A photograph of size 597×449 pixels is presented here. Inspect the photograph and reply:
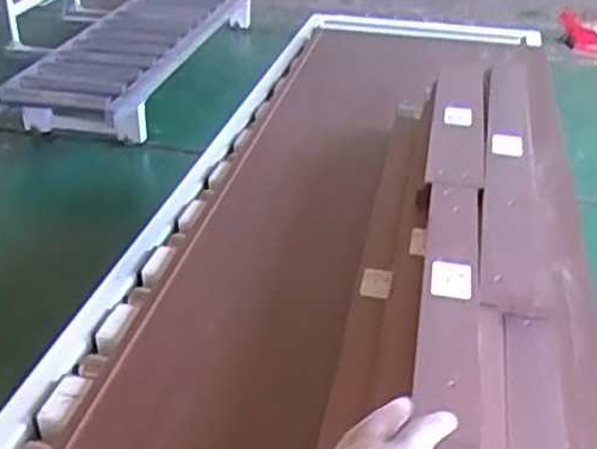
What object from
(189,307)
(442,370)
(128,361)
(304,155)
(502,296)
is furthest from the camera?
(304,155)

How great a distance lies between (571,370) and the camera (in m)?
1.014

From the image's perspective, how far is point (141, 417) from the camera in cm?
81.3

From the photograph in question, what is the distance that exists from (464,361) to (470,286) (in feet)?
0.424

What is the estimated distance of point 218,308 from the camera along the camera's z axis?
1.057 meters

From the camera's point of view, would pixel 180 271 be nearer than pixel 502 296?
No

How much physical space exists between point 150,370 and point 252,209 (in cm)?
44.9

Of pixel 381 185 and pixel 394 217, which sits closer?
pixel 394 217

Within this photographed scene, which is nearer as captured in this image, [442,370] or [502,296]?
[442,370]

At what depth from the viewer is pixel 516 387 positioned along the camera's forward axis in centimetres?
71.3

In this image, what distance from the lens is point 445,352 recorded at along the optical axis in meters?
0.706

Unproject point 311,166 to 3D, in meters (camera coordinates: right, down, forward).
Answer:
(0.024, -0.108, 1.365)

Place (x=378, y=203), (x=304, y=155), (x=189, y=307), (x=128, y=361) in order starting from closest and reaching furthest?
1. (x=128, y=361)
2. (x=189, y=307)
3. (x=378, y=203)
4. (x=304, y=155)

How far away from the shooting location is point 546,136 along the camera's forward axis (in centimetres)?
163.6

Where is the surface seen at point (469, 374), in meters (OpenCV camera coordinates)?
(0.162, 0.142, 0.685)

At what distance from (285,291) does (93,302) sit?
12.19 inches

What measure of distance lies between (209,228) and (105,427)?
477 millimetres

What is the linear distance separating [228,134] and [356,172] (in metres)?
0.422

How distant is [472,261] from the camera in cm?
84.2

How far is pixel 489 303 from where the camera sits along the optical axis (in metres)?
0.796

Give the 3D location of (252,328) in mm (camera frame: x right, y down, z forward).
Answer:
(-67, 150, 1026)

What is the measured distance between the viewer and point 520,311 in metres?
0.797

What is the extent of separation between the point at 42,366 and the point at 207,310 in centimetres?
24.6
